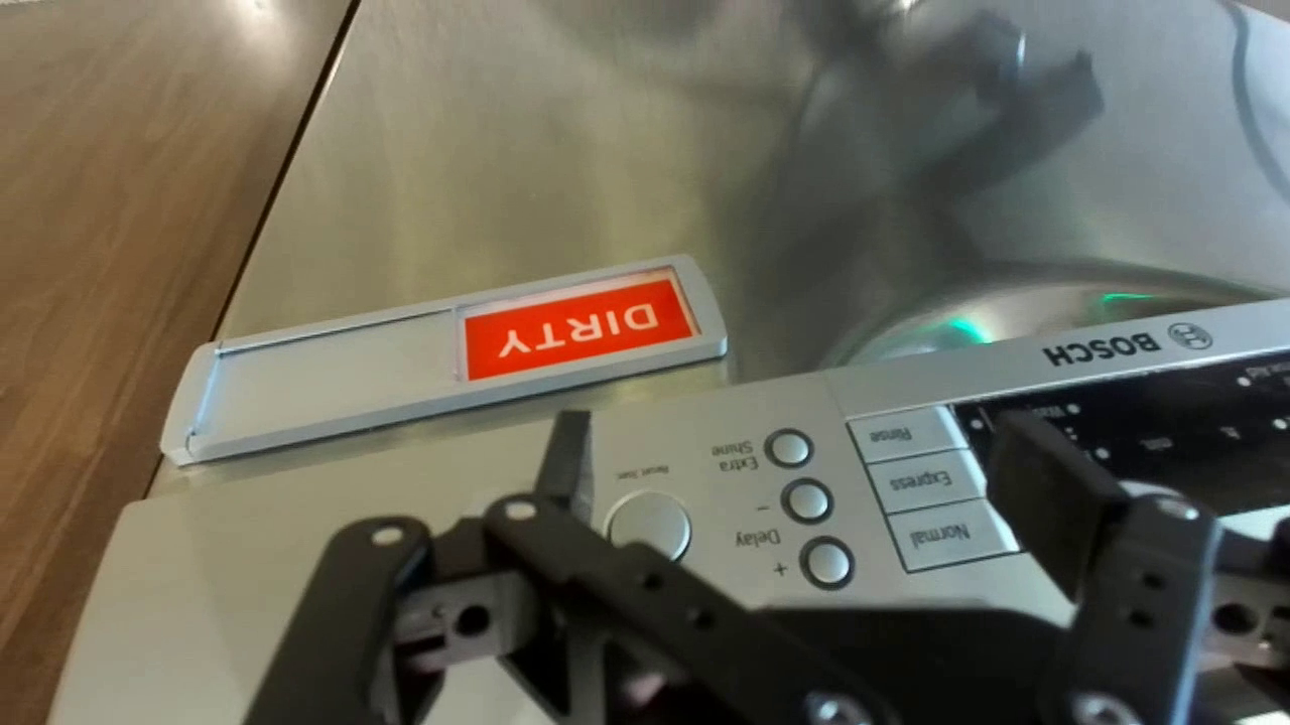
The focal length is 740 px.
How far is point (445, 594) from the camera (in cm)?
11.0
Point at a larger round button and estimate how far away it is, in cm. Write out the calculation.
Location: (651, 523)
Edge pixels: (614, 512), (691, 533)
Size in pixels = √((691 - 614)² + (533 - 512)²) = 80 px
True size ≈ 2.1 cm
Distance = focal length · true size / size in pixels = 740 · 2.1 / 80 = 19.4 cm
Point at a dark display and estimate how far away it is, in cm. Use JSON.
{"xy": [1190, 434], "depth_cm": 19.9}
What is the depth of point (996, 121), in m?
0.35
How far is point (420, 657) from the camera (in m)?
0.11
